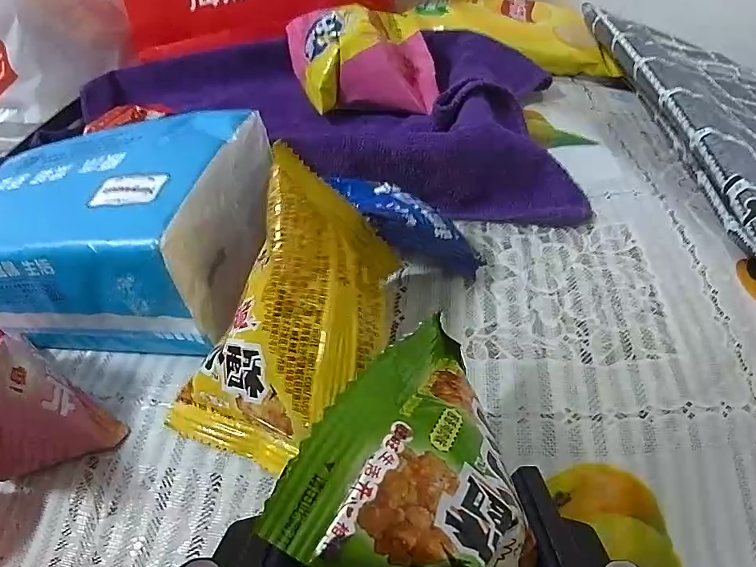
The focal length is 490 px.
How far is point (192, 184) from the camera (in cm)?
13.2
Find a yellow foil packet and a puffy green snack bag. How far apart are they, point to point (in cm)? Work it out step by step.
Yellow foil packet: pixel (310, 322), depth ~ 12.0 cm
Puffy green snack bag: pixel (399, 514), depth ~ 8.2 cm
Difference in the image plane ~ 4.2 cm
Depth difference = 12.0 - 8.2 = 3.8 cm
Distance = sqrt(difference in the image plane**2 + depth difference**2) = sqrt(4.2**2 + 3.8**2) = 5.7 cm
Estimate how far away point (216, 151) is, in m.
0.144
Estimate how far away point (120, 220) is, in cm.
12.3
